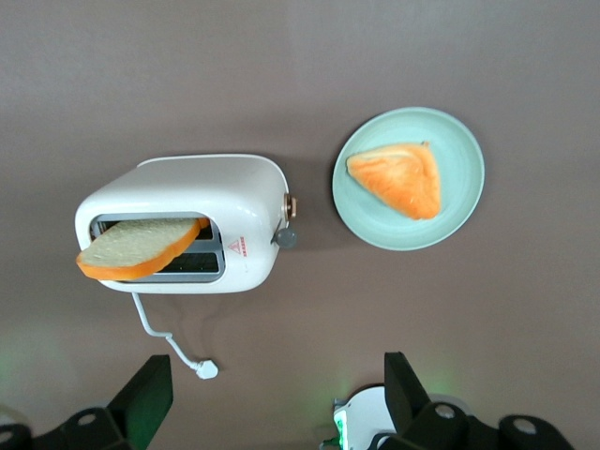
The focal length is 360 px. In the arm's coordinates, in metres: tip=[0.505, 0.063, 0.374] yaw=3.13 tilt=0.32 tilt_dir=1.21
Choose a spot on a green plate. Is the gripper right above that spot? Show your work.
Green plate: at (459, 202)
Going straight down, the gripper lands at: (327, 149)
Offset right in the image: about 0.187 m
Offset up in the image: about -0.072 m
Image right, in the arm's axes = (cos(yaw), sin(yaw)) = (cos(3.13), sin(3.13)) = (-1.000, 0.012)
Image up, in the arm's axes = (-sin(yaw), cos(yaw)) = (-0.012, -1.000)
Move = offset right * image right + offset up * image up = 0.187 * (-1.000, 0.012) + (-0.072) * (-0.012, -1.000) = (-0.186, 0.074) m
Goal = tip + move = (0.505, 0.063) + (-0.186, 0.074) = (0.319, 0.137) m
Length of the move = sqrt((-0.186)^2 + 0.074^2) = 0.200 m
Lined up (within 0.02 m)? 0.200 >= 0.02, so no
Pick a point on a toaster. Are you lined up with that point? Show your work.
Toaster: at (187, 202)
Going straight down, the gripper lands at: (327, 149)
Offset right in the image: about -0.138 m
Offset up in the image: about -0.018 m
Image right, in the arm's axes = (cos(yaw), sin(yaw)) = (cos(3.13), sin(3.13)) = (-1.000, 0.012)
Image up, in the arm's axes = (-sin(yaw), cos(yaw)) = (-0.012, -1.000)
Move = offset right * image right + offset up * image up = -0.138 * (-1.000, 0.012) + (-0.018) * (-0.012, -1.000) = (0.138, 0.016) m
Goal = tip + move = (0.505, 0.063) + (0.138, 0.016) = (0.643, 0.079) m
Length of the move = sqrt(0.138^2 + 0.016^2) = 0.139 m
Lined up (within 0.02 m)? 0.139 >= 0.02, so no
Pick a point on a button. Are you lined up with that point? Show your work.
Button: at (285, 238)
Going straight down, the gripper lands at: (327, 149)
Offset right in the image: about -0.039 m
Offset up in the image: about -0.066 m
Image right, in the arm's axes = (cos(yaw), sin(yaw)) = (cos(3.13), sin(3.13)) = (-1.000, 0.012)
Image up, in the arm's axes = (-sin(yaw), cos(yaw)) = (-0.012, -1.000)
Move = offset right * image right + offset up * image up = -0.039 * (-1.000, 0.012) + (-0.066) * (-0.012, -1.000) = (0.040, 0.066) m
Goal = tip + move = (0.505, 0.063) + (0.040, 0.066) = (0.545, 0.129) m
Length of the move = sqrt(0.040^2 + 0.066^2) = 0.077 m
Lined up (within 0.02 m)? 0.077 >= 0.02, so no
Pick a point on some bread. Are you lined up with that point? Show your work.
Bread: at (141, 248)
Going straight down, the gripper lands at: (327, 149)
Offset right in the image: about -0.171 m
Offset up in the image: about -0.050 m
Image right, in the arm's axes = (cos(yaw), sin(yaw)) = (cos(3.13), sin(3.13)) = (-1.000, 0.012)
Image up, in the arm's axes = (-sin(yaw), cos(yaw)) = (-0.012, -1.000)
Move = offset right * image right + offset up * image up = -0.171 * (-1.000, 0.012) + (-0.050) * (-0.012, -1.000) = (0.172, 0.048) m
Goal = tip + move = (0.505, 0.063) + (0.172, 0.048) = (0.677, 0.111) m
Length of the move = sqrt(0.172^2 + 0.048^2) = 0.179 m
Lined up (within 0.02 m)? 0.179 >= 0.02, so no
